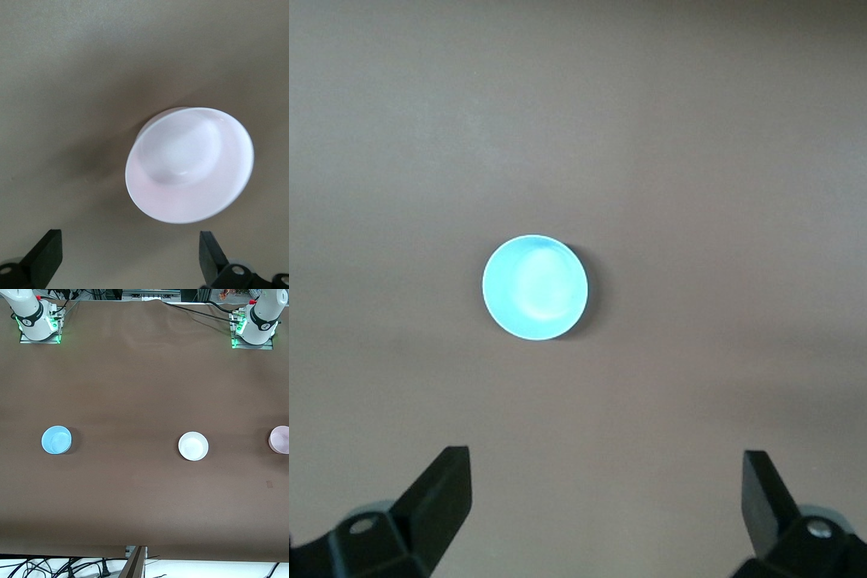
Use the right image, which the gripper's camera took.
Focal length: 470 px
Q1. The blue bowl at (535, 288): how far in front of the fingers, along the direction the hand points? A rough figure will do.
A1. About 16 inches along the axis.

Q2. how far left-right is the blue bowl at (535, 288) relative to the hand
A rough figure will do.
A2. My estimate is 4 inches to the left.

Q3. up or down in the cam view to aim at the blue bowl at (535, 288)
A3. Move up in the image.

